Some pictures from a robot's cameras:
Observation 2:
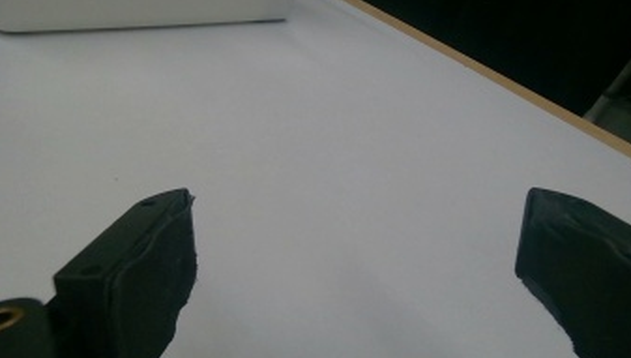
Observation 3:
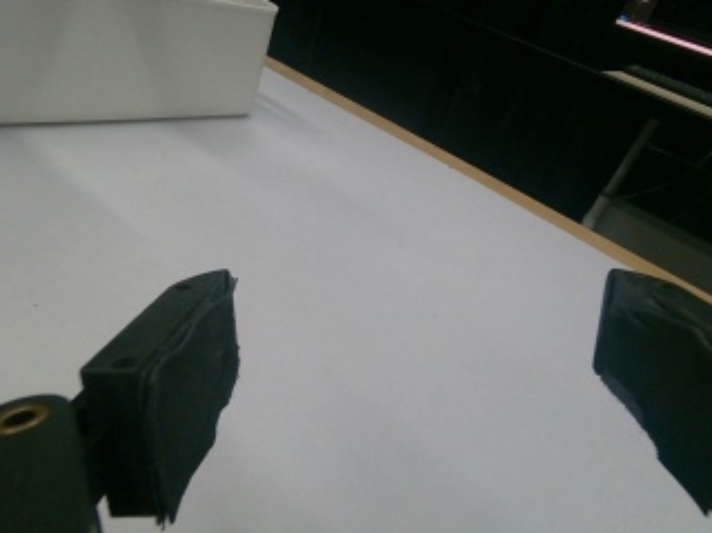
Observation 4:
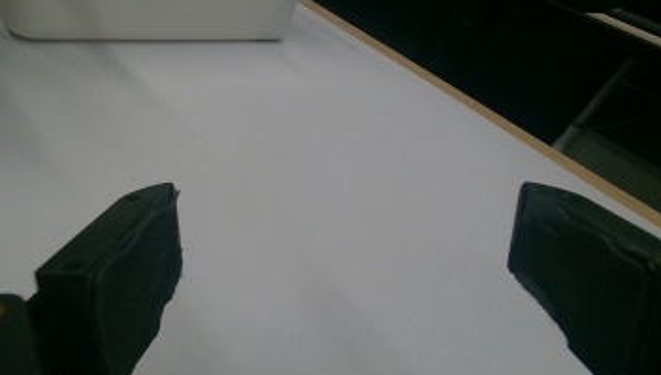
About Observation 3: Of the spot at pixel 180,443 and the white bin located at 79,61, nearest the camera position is the spot at pixel 180,443.
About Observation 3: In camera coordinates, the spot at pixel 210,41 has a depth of 37 cm.
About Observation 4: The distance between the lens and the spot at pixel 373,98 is 42 cm.
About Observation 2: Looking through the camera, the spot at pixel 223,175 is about 23 cm away.
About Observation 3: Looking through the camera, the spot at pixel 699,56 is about 135 cm away.
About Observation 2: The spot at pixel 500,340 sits 18 cm from the camera.
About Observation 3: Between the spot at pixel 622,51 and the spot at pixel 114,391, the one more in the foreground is the spot at pixel 114,391.
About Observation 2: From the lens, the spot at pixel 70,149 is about 22 cm away.
